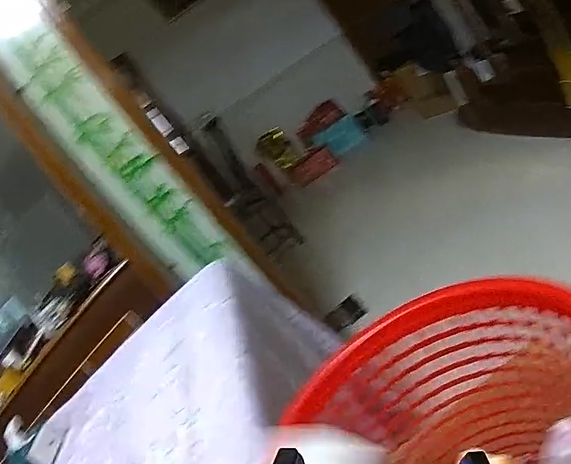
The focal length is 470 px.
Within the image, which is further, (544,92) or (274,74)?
(274,74)

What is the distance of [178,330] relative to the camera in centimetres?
69.6

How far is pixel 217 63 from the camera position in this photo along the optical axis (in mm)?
4491

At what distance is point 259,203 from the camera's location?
139.45 inches

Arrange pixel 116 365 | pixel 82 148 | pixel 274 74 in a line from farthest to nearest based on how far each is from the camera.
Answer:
pixel 274 74
pixel 82 148
pixel 116 365

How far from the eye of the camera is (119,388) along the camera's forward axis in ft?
2.266

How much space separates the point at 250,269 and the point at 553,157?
4.970 ft

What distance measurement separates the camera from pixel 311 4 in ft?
14.727

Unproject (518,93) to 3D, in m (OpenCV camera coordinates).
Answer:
(1.267, -0.861, 2.360)

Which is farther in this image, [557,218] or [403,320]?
[557,218]

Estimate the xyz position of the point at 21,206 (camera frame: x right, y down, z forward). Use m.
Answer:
(-0.831, -0.126, 1.298)

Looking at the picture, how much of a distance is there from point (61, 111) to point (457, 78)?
8.701 ft

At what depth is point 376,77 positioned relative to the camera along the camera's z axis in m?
4.712

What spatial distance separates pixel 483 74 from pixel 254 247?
234.0 centimetres

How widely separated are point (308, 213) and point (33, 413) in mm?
2591

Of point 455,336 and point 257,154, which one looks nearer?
point 455,336

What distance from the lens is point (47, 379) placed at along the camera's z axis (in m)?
1.224

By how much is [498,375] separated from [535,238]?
150.5 centimetres

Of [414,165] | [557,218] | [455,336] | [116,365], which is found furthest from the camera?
[414,165]

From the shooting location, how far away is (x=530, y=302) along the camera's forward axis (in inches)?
8.63

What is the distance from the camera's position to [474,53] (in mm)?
2871

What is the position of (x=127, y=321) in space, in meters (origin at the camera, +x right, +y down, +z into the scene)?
(-0.464, 0.235, 1.281)

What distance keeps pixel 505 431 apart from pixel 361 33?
491.6 cm
